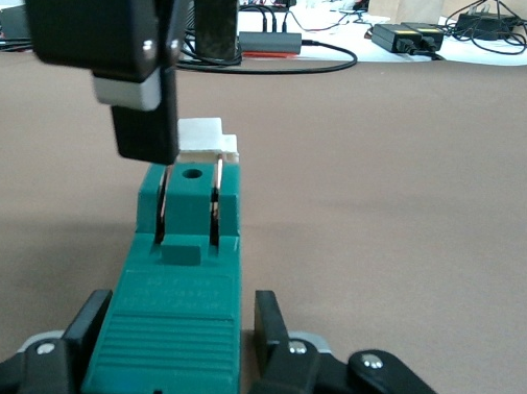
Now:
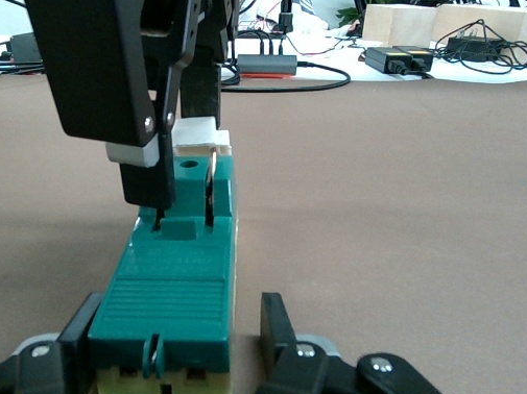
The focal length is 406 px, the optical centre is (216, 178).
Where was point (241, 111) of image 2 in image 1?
[243, 95]
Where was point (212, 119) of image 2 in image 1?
[218, 120]
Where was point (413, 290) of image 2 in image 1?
[434, 314]
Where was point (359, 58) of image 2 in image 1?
[365, 35]
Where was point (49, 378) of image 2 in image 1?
on the gripper
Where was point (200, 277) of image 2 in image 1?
[206, 314]
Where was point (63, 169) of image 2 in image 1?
[55, 164]
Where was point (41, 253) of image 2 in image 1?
[31, 267]
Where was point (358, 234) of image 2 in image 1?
[372, 244]
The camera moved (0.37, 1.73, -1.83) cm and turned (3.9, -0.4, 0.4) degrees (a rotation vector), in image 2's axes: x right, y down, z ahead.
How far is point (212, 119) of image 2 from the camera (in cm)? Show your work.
Same point in image 1: (218, 120)
Lens distortion: small
Corrected for the turn = (218, 120) rotated by (-3.9, 0.4, -0.4) degrees = (221, 148)
Shift in y = 148 - 119 = 29 px
Pixels from centre = 148 - 178 = -30 px
Depth = (focal length · move down - pixels from centre · move ahead) / shift = (406 · 1.73 - (-30) · (-1.83)) / 29 = (702.38 - 54.9) / 29 = 647.48 / 29 = 22.3 cm
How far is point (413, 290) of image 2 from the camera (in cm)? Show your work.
Same point in image 1: (434, 314)
Lens distortion: small
Corrected for the turn = (434, 314) rotated by (-3.9, 0.4, -0.4) degrees = (444, 344)
Shift in y = 344 - 290 = 54 px
Pixels from centre = 344 - 178 = 166 px
Depth = (focal length · move down - pixels from centre · move ahead) / shift = (406 · 1.73 - 166 · (-1.83)) / 54 = (702.38 - (-303.78)) / 54 = 1006.16 / 54 = 18.6 cm
